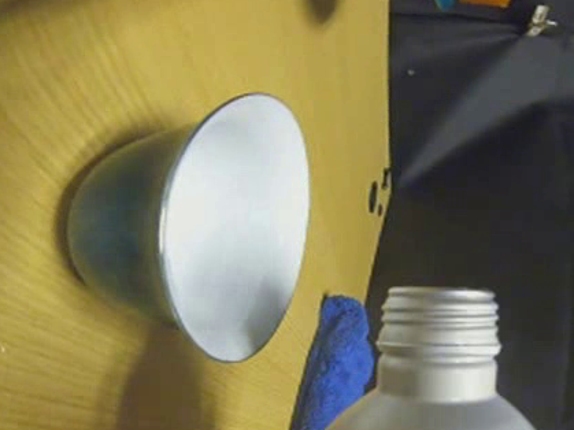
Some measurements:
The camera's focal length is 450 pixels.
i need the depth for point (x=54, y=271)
Approx. 10.6 centimetres

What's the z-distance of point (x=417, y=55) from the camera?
Approx. 63.6 centimetres

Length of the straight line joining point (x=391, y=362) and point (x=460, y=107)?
Approx. 60.9 centimetres

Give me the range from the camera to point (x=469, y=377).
Approx. 8.3 centimetres

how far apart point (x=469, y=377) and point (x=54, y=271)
Approx. 11.0 centimetres

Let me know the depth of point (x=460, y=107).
Approx. 60.8 centimetres

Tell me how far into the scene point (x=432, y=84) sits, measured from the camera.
Approx. 62.8 centimetres

